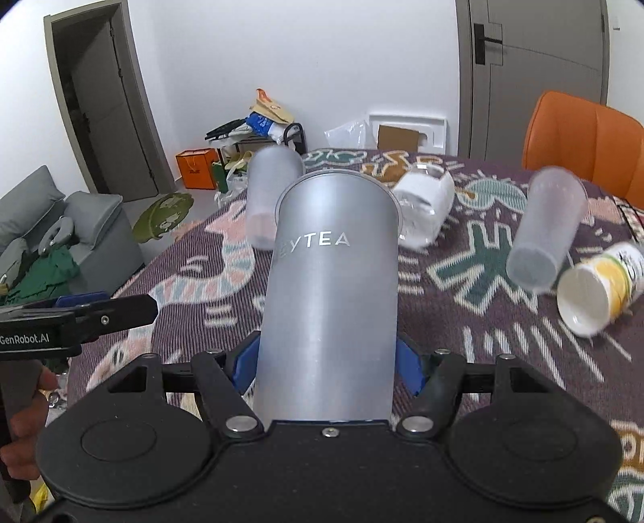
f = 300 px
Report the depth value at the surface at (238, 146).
around 209.2 cm
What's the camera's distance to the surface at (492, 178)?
around 42.4 cm
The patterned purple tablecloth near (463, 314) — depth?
around 23.9 cm
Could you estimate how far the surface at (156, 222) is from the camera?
around 208.1 cm
